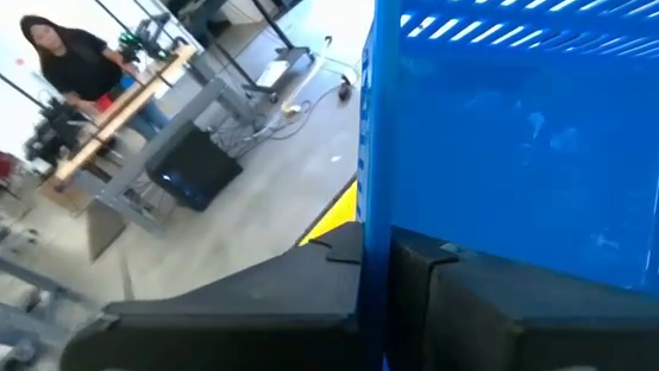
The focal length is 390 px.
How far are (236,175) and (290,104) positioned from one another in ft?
2.434

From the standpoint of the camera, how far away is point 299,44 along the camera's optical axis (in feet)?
12.640

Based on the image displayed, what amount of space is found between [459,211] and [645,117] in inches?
3.83

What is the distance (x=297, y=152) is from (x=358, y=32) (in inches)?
52.49

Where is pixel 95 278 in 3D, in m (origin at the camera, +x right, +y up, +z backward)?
(-1.864, -0.744, -3.039)

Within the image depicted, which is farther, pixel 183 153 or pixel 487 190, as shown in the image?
pixel 183 153

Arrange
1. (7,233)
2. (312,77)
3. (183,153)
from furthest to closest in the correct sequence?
(7,233) → (312,77) → (183,153)

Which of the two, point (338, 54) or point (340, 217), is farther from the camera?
point (338, 54)

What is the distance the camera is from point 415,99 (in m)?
0.147

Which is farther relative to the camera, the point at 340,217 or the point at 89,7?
the point at 89,7

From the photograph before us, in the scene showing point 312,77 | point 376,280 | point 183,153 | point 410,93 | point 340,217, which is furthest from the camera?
point 312,77

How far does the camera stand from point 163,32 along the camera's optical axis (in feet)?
9.588

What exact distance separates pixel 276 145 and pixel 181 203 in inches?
36.12

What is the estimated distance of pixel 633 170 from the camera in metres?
0.169

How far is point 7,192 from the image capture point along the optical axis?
5515 mm

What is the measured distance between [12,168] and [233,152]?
4.385 metres

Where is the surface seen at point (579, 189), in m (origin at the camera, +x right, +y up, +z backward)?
(0.107, -0.002, -0.164)

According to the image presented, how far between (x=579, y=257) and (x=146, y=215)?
10.345ft

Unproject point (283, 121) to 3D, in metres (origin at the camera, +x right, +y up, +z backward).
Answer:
(-0.358, 0.495, -2.987)

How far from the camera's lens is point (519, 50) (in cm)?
16.3

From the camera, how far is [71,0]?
3196 mm

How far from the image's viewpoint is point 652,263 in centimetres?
17.5

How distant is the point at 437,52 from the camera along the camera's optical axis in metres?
0.153
